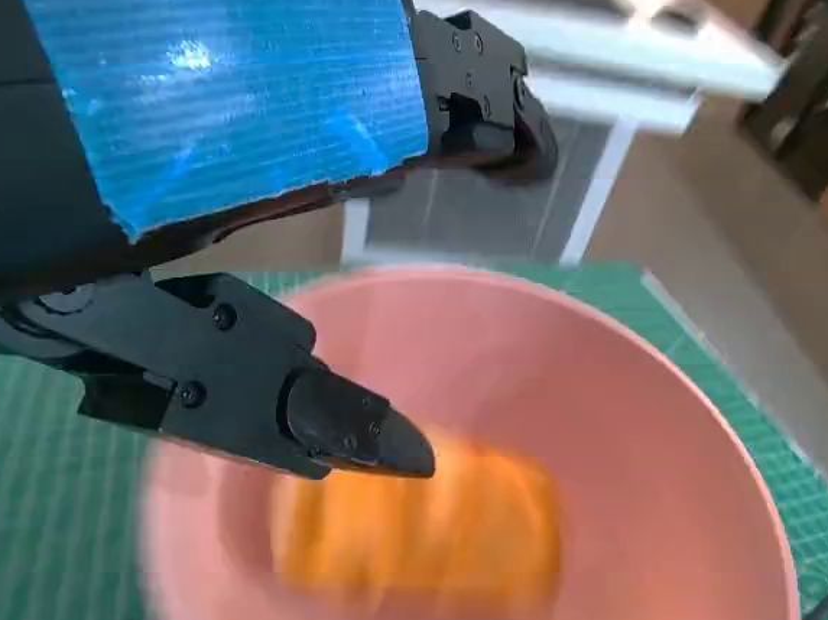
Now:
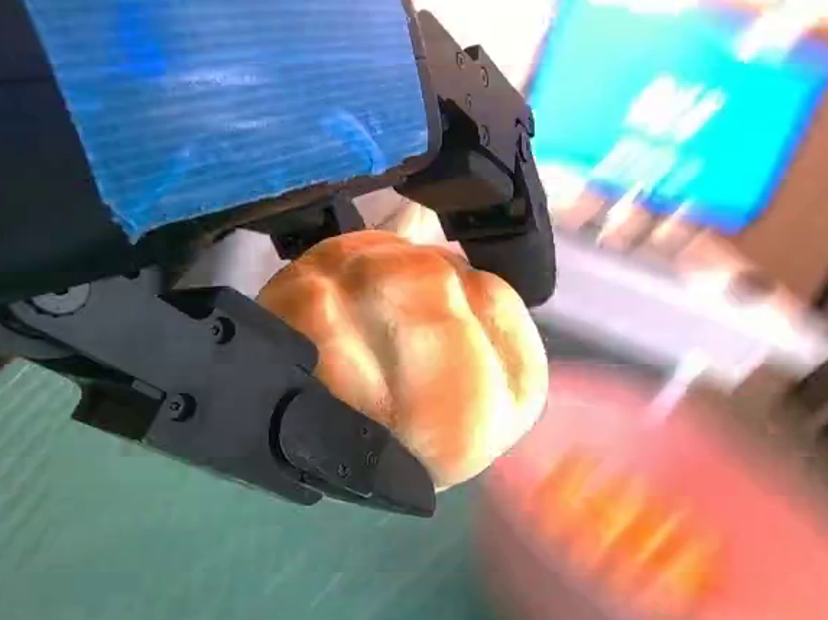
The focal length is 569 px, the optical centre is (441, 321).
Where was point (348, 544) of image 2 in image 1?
[95, 604]
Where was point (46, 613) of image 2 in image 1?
out of view
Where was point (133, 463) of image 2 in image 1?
out of view
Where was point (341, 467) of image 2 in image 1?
on the gripper
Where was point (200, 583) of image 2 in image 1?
out of view
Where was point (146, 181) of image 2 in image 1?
on the gripper
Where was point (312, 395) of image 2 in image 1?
on the gripper
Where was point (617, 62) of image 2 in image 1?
out of view
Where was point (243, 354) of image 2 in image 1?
on the gripper
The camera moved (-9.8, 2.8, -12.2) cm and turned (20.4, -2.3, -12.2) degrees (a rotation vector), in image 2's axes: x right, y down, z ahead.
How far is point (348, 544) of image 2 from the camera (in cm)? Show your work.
Match in image 1: (95, 604)
Lens distortion: small
With the camera's turn undone = (95, 604) rotated by (-20.4, 2.3, 12.2) degrees = (-48, 799)
Disparity in x = -48 - 348 = -396 px
Pixels from centre = -48 - 441 = -489 px
Depth = (focal length · move right - pixels from centre · move ahead) / disparity = (569 · (-9.8) - (-489) · (-12.2)) / (-396) = (-5576.2 - 5965.8) / (-396) = -11542 / (-396) = 29.1 cm
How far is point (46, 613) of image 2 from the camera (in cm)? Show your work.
Match in image 1: out of view, so can't triangulate
Estimated depth ≈ 20.6 cm
